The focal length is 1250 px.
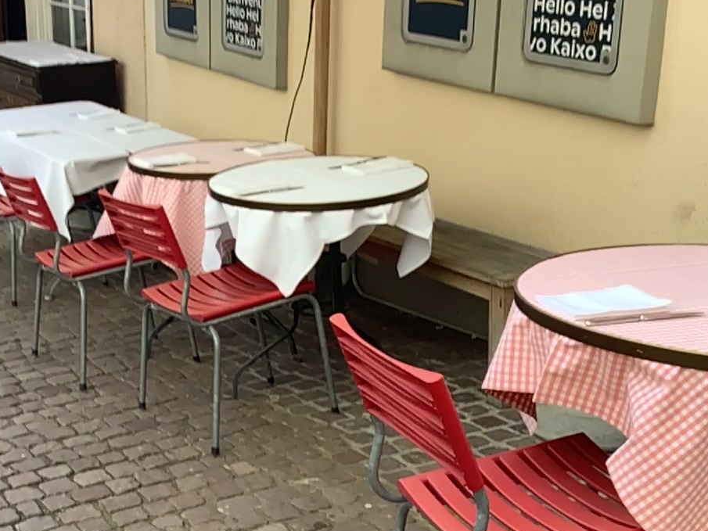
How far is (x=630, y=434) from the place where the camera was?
2.09m

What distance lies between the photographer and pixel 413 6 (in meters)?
4.86

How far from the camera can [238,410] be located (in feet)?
13.2

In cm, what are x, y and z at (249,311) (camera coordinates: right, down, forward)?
(-32, 14, 385)

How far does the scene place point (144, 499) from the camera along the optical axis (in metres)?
3.37

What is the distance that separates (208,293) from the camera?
12.7ft

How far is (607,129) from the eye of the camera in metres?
4.05

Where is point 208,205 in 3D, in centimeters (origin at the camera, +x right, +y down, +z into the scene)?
(-46, -19, 391)

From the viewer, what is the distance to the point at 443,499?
87.8 inches

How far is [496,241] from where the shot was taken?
184 inches

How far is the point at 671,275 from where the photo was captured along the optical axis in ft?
8.27
